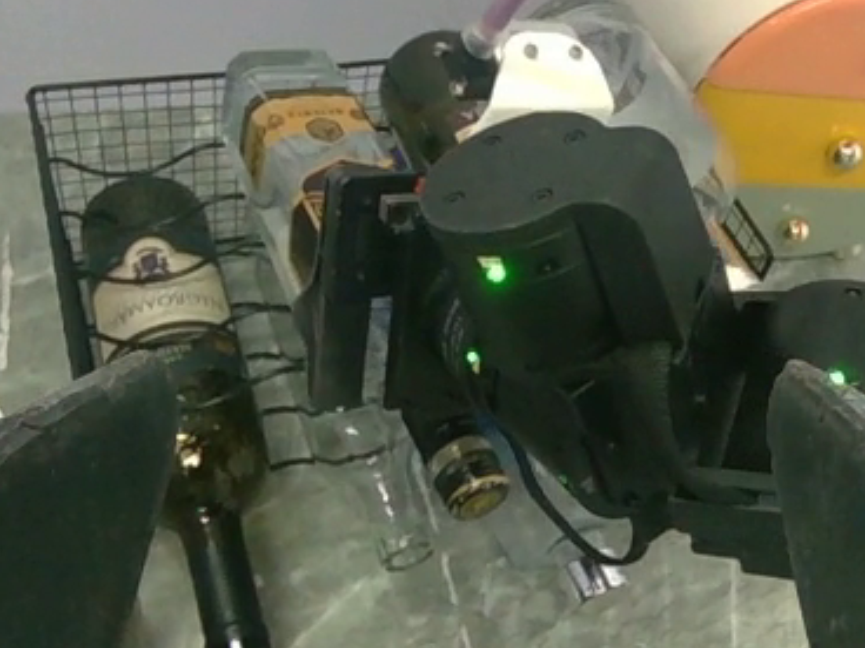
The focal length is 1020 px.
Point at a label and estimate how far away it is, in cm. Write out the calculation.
Location: (172, 301)
Edges: (93, 309), (217, 270)
Span in the image = sqrt((217 - 93)**2 + (309 - 270)**2) = 130 px
Real span ~ 6.8 cm
Depth = focal length * real span / span in the image = 1020 * 6.8 / 130 = 53.4 cm
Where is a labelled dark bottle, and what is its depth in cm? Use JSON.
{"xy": [144, 226], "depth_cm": 58.2}
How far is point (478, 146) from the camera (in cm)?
29.6
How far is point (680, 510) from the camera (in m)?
0.29
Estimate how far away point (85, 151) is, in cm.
71.1
